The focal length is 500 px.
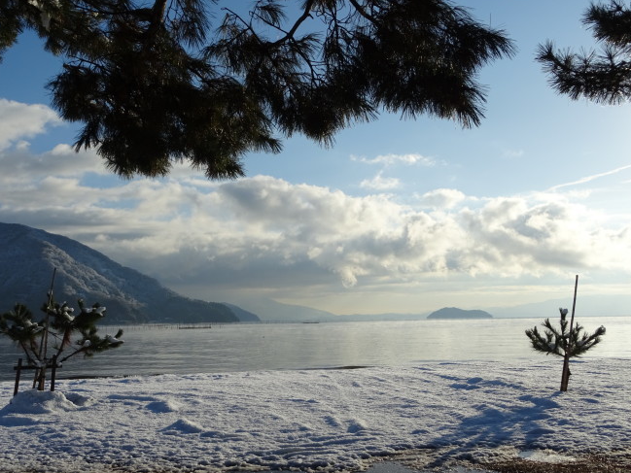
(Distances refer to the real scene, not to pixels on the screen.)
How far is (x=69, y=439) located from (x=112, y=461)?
1.63 meters

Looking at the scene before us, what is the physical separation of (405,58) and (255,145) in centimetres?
184

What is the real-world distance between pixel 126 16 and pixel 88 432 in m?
7.11

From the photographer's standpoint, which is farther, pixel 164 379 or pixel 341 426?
pixel 164 379

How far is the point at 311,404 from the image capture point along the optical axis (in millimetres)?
11571

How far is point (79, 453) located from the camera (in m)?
7.59

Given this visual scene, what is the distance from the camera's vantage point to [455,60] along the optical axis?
4.60 meters

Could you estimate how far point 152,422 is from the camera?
31.6 ft

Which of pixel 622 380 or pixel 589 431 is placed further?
pixel 622 380

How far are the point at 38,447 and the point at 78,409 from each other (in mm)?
3108

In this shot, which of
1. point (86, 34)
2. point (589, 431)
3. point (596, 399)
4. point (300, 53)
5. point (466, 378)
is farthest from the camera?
point (466, 378)

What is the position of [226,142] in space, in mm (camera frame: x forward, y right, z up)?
(5225, -929, 979)

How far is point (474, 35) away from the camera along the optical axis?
455cm

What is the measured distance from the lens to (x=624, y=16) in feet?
19.0

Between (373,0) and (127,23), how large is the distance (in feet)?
7.81

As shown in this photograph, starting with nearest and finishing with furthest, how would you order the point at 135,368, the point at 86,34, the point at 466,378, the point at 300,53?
the point at 86,34 < the point at 300,53 < the point at 466,378 < the point at 135,368

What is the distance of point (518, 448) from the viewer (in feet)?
26.0

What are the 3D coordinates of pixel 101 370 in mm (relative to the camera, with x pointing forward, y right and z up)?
(35792, -15272, -9570)

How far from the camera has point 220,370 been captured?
3378 cm

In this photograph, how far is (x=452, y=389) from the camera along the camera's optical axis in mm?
13603

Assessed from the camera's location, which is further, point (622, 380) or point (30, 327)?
point (622, 380)

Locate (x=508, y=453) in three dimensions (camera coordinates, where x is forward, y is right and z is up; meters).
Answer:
(7.59, 2.90, -3.25)

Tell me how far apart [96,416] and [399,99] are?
8951 mm
